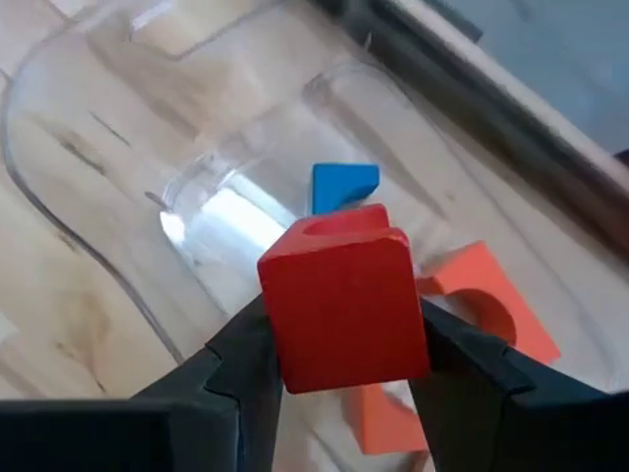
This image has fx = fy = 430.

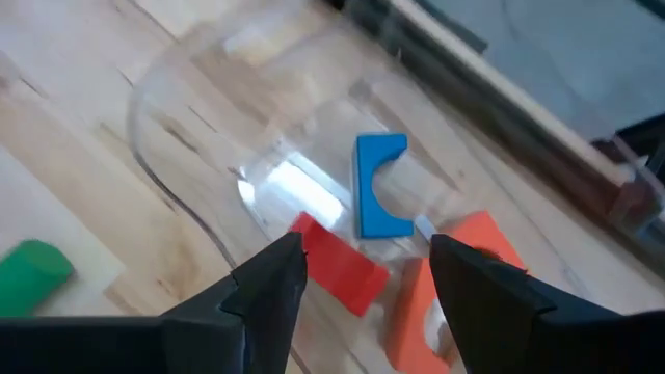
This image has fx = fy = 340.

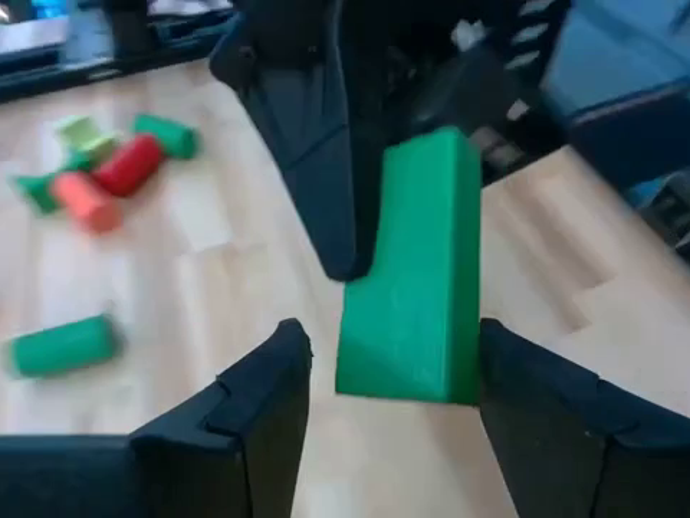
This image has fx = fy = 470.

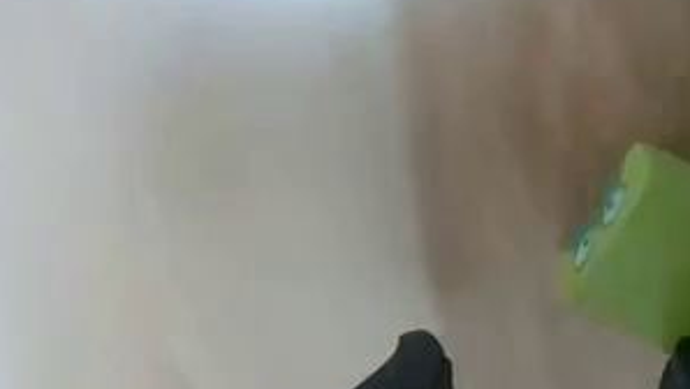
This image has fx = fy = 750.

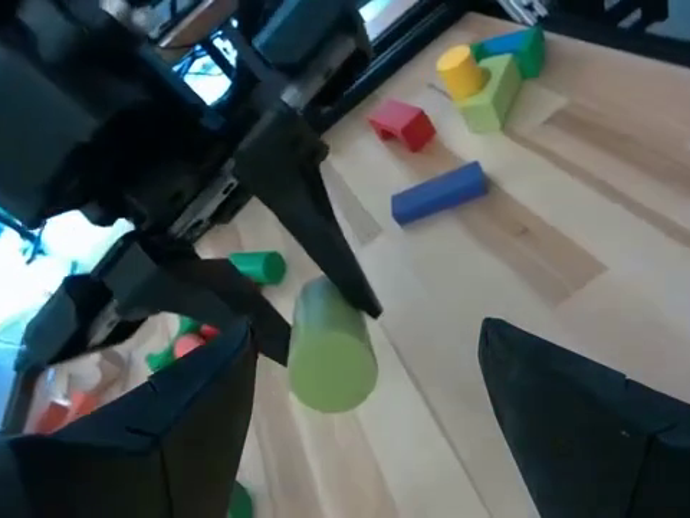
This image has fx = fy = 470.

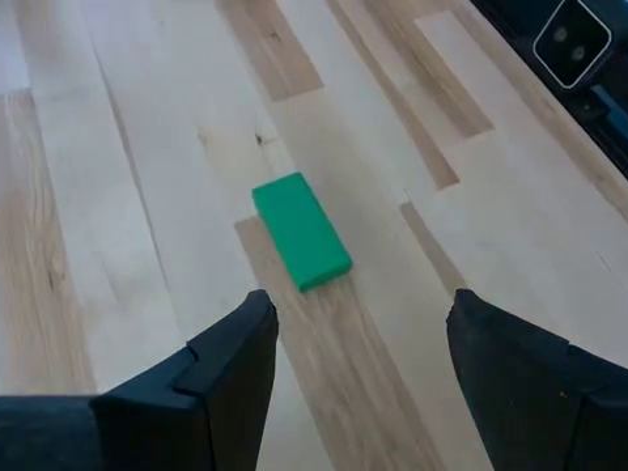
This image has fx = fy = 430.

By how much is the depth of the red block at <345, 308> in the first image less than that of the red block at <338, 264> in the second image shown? 10.9 cm
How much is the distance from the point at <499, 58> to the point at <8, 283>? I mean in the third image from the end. 8.5 cm
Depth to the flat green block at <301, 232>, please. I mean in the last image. 21.9 cm
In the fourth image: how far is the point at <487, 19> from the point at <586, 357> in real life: 5.5 cm
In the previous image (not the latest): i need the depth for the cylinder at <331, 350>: 14.6 cm
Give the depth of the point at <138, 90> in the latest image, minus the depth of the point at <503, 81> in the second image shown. 4.9 cm
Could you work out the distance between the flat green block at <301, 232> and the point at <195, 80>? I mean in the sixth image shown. 13.8 cm
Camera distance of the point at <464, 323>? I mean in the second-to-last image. 30.4 cm
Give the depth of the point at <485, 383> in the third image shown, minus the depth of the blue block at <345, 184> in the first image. -9.6 cm
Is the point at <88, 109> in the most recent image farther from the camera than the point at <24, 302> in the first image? yes
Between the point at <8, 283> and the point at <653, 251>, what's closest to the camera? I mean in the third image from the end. the point at <653, 251>
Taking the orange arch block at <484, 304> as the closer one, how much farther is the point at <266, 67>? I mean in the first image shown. 3.6 cm
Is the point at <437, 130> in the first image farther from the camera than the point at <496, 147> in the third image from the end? yes
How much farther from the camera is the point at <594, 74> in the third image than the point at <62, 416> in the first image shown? 182.6 cm
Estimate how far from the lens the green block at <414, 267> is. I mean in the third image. 10.2 cm
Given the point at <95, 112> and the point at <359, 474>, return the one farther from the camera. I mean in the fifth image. the point at <359, 474>
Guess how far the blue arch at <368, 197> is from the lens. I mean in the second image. 19.6 cm
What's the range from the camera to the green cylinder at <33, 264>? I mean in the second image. 18.4 cm
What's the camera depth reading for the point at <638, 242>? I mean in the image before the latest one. 27.2 cm
